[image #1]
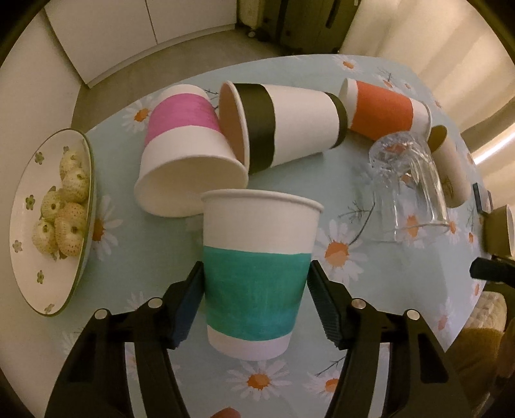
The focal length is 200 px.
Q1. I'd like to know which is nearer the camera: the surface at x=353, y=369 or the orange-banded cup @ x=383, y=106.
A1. The surface at x=353, y=369.

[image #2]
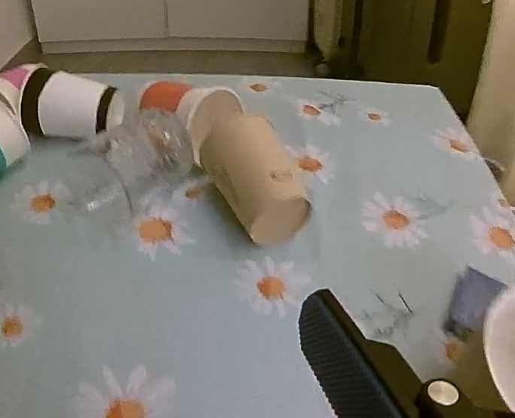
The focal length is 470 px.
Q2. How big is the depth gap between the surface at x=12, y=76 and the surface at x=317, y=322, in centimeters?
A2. 30.8 cm.

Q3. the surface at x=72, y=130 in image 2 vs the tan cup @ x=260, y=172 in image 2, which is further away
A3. The surface at x=72, y=130 in image 2.

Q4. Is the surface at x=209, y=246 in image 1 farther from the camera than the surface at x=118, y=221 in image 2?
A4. No.

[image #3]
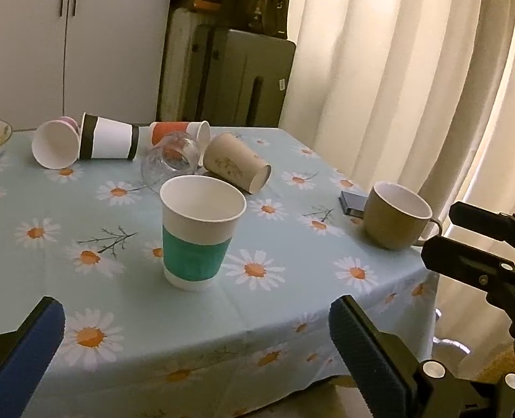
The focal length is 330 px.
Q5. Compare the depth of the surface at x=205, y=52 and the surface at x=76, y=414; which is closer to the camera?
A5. The surface at x=76, y=414.

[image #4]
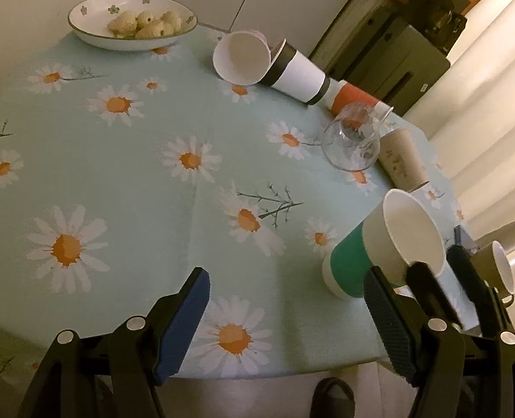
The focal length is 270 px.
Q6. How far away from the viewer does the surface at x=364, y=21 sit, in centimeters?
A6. 100.2 cm.

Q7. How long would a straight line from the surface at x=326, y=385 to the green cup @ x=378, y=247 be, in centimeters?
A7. 57.2 cm.

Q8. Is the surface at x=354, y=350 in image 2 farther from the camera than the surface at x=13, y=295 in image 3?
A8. No.

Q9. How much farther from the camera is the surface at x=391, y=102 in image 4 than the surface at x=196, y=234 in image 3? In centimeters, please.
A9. 84.1 cm.

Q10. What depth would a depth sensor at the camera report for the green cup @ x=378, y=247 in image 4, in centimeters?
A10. 16.6 cm.

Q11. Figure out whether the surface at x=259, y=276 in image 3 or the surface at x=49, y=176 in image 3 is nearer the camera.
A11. The surface at x=259, y=276 in image 3.

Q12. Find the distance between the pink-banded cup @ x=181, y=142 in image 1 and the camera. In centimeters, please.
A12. 9.5 cm.

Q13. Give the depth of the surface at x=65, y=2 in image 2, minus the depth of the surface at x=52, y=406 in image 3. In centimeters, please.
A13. 124.3 cm.

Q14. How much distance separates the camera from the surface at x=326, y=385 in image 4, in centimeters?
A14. 54.8 cm.

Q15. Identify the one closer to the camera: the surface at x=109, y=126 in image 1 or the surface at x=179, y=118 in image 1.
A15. The surface at x=179, y=118 in image 1.

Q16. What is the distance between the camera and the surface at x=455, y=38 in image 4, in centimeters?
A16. 78.6 cm.

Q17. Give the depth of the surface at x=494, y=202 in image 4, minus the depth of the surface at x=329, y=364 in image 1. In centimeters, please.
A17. 56.0 cm.

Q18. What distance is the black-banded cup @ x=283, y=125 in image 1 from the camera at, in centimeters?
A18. 11.6 cm.

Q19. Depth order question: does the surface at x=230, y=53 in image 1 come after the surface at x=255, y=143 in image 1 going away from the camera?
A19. Yes.

